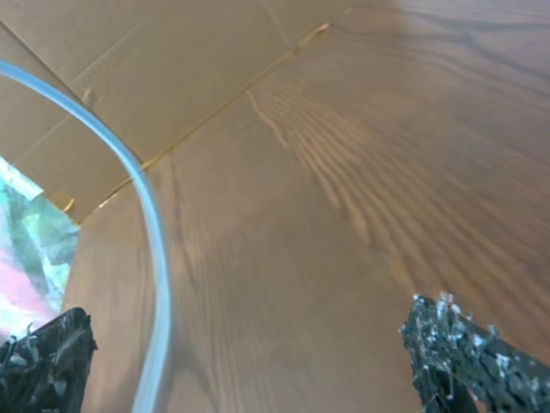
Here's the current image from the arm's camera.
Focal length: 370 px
<question>Work out how far the surface at <490, 32> is from the surface at <180, 341>. [inches]</question>
<answer>19.3 inches</answer>
<question>If you measured straight from the surface at <463, 86> to the surface at <304, 256> with a ruler, what would you get? [inches]</question>
<answer>9.8 inches</answer>
<question>What margin of depth does the surface at <304, 256> have over the surface at <470, 274>? [inches]</question>
<answer>3.8 inches</answer>
<question>the depth at the surface at <180, 341>? [inches]</question>
<answer>15.1 inches</answer>
<question>Out of the surface at <217, 21> and the surface at <490, 32>, which is closer in?</question>
<answer>The surface at <490, 32></answer>
<question>how far is it the surface at <217, 21> to the surface at <470, 274>
[inches]</question>
<answer>24.5 inches</answer>
<question>Please identify which of the surface at <463, 86> and the surface at <26, 360> is nearest the camera.</question>
<answer>The surface at <26, 360></answer>
